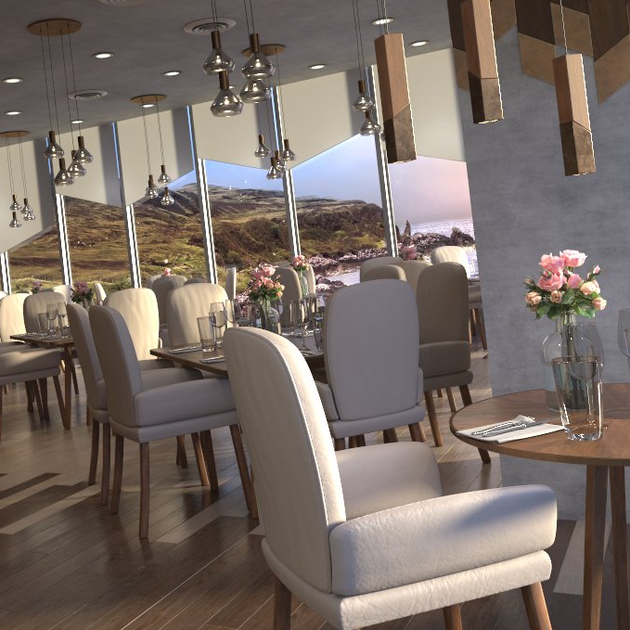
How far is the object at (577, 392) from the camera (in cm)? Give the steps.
Opposite edges: (576, 355), (581, 441)
Real size: about 19.4 cm
Apparent size = sqrt((581 - 576)^2 + (441 - 355)^2) = 86 px
Focal length: about 820 px
Distance from the camera = focal length * real size / apparent size = 820 * 19.4 / 86 = 185.0 cm
